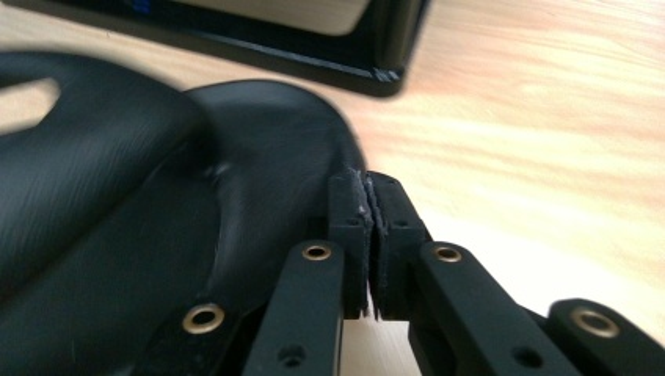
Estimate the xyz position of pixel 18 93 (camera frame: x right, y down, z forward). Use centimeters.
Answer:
(-15.5, -4.7, 16.8)

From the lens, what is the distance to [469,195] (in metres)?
0.144

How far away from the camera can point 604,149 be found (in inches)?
6.48

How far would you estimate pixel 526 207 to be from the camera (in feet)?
0.466

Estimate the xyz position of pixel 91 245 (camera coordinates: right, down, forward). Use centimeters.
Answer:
(-7.0, 1.7, 9.9)

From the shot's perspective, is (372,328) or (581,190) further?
(581,190)

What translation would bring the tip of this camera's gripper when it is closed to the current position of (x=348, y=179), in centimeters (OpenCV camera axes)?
(-0.4, -0.9, -0.9)

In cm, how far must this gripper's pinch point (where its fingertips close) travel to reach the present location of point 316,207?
1.8

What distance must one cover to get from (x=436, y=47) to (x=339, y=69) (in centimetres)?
7.6

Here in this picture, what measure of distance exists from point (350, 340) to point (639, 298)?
4.12 inches

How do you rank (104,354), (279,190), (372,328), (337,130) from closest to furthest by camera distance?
(104,354) < (372,328) < (279,190) < (337,130)

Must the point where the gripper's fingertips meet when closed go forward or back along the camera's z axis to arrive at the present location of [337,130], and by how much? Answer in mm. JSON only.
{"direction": "forward", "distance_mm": 44}

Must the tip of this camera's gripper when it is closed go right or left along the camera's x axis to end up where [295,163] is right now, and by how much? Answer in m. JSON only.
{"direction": "left", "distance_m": 0.024}

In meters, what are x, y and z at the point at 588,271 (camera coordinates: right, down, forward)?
(0.096, 0.031, 0.126)

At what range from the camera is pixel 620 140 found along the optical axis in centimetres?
16.9

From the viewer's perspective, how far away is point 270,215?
0.406 ft

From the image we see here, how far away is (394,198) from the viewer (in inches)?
3.59

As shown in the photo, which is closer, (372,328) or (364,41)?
(372,328)

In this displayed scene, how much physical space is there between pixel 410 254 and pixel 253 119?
104 millimetres

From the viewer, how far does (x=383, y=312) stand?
0.265 ft

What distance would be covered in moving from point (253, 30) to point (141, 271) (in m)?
0.145

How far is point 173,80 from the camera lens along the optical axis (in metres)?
0.181

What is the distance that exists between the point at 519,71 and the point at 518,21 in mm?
62

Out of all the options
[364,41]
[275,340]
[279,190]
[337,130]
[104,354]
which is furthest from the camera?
[364,41]

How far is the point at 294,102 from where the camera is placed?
6.42 inches

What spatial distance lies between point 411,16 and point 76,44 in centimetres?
19.0

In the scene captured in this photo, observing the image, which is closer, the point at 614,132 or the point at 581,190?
the point at 581,190
